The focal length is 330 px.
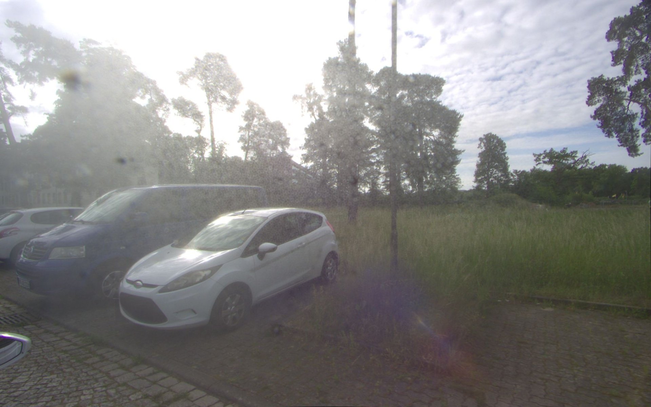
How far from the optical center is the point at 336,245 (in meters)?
6.49

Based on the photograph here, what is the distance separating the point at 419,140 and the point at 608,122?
24256 mm

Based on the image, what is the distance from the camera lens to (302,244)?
18.2 ft

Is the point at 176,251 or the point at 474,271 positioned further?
the point at 474,271

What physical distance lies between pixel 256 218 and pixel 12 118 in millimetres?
42987

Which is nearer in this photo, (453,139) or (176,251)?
(176,251)

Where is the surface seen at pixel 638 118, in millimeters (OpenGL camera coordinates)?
(32250, 9022, -34361)

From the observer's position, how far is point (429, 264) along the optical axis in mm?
4619

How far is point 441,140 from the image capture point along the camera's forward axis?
4777 cm

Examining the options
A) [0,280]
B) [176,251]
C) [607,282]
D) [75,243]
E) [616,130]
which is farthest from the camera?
[616,130]

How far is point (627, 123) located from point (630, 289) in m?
41.7

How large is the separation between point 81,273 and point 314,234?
3.60 m

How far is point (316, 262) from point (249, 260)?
1633 millimetres

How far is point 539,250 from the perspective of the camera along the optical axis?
7348 millimetres

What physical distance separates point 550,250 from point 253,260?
5.85 m

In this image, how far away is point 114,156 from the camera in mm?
38072

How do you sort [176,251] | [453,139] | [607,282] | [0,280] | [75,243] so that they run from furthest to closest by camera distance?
1. [453,139]
2. [0,280]
3. [607,282]
4. [75,243]
5. [176,251]

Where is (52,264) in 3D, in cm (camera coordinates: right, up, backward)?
(-394, -75, -480)

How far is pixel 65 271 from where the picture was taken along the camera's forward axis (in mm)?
4811

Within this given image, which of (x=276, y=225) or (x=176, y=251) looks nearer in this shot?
(x=176, y=251)

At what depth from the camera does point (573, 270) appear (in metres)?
5.70

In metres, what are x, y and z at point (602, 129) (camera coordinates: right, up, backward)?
(30.43, 8.52, -36.69)

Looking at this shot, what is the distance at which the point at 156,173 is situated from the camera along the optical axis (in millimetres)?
79827
